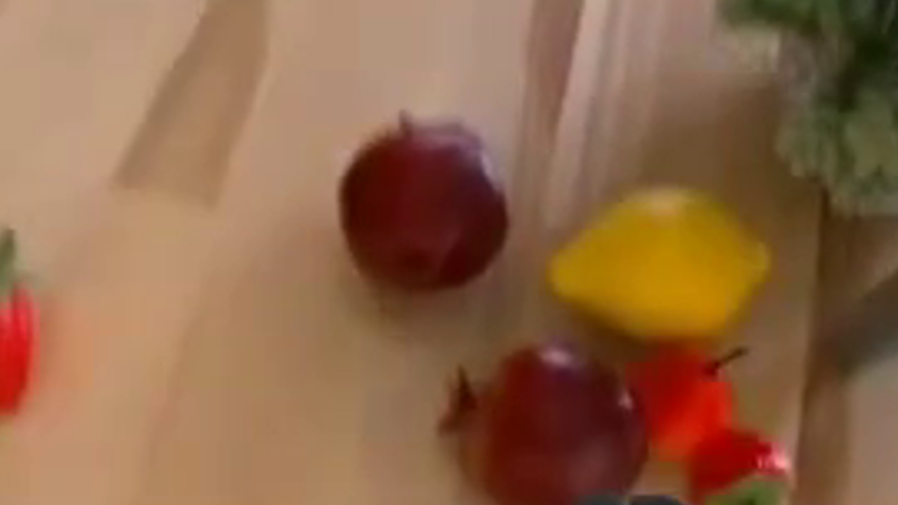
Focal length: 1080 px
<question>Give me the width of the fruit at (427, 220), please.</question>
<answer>The true width of the fruit at (427, 220) is 4.3 cm.</answer>
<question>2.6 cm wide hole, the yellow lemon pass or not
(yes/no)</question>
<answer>No</answer>
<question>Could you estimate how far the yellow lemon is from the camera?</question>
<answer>The yellow lemon lies at roughly 28.7 cm from the camera.</answer>
